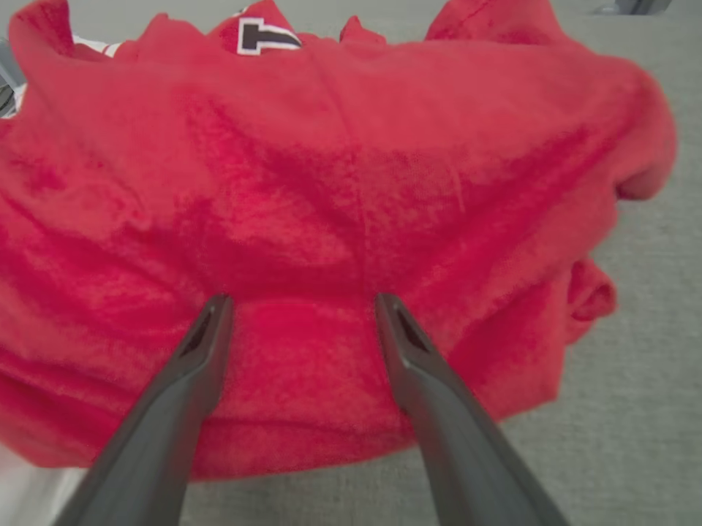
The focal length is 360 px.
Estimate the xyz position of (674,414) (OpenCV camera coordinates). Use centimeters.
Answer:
(9.0, 4.2, 10.3)

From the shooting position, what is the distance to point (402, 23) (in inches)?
9.54

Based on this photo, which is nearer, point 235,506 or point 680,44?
point 235,506

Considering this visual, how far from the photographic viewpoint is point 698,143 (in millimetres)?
164

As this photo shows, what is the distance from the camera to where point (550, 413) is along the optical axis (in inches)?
4.00

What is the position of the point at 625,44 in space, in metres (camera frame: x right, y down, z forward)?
(0.159, -0.127, 0.220)

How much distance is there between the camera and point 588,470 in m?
0.10

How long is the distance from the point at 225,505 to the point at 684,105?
25.4 centimetres

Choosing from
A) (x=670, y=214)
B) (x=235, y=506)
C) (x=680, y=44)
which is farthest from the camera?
(x=680, y=44)

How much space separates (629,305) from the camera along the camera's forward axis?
120mm

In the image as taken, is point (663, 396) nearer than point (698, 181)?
Yes

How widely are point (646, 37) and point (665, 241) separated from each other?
0.17 metres

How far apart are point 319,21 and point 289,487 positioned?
27.2 centimetres

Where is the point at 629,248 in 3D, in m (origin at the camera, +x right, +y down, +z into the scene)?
(0.096, -0.005, 0.132)

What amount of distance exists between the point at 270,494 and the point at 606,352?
10.5cm

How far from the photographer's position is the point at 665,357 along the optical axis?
111 mm

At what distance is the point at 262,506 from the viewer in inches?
3.48

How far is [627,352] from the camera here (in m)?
0.11

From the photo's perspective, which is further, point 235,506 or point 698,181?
point 698,181

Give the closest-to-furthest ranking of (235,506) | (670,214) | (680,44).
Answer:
(235,506), (670,214), (680,44)

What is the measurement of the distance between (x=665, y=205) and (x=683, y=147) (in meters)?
0.04

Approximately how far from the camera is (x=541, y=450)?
0.10 meters
